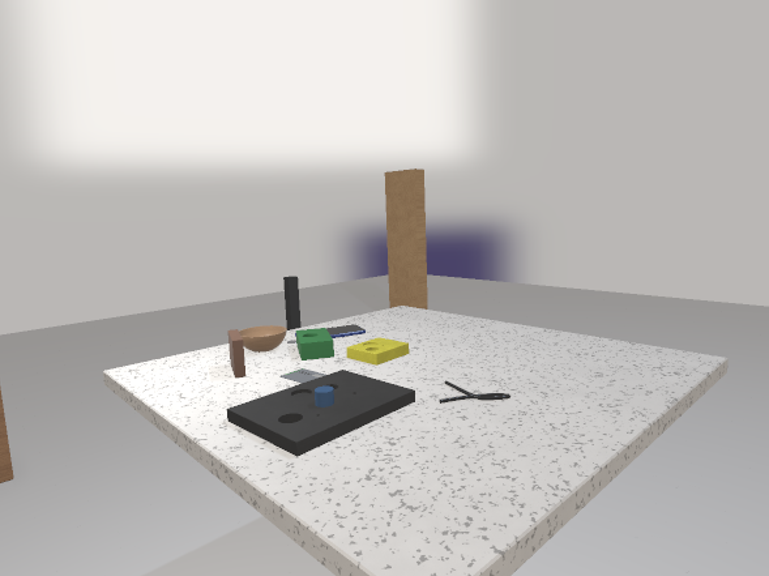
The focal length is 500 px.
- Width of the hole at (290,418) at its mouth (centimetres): 3 cm
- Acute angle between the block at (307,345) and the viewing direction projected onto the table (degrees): 14°
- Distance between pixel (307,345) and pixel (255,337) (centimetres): 12 cm
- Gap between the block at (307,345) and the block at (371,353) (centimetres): 3 cm
